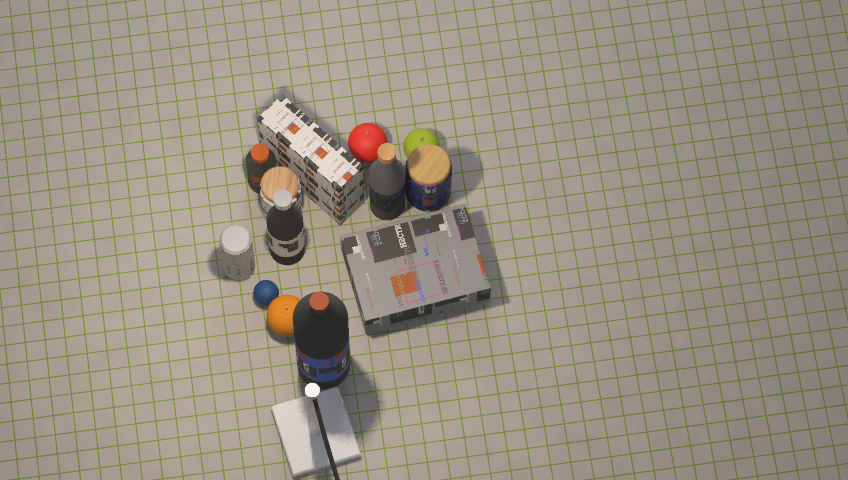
**Question:** Looking at the picture, what's the actual width of the box located at (415, 268)?
**Answer:** 0.22 m

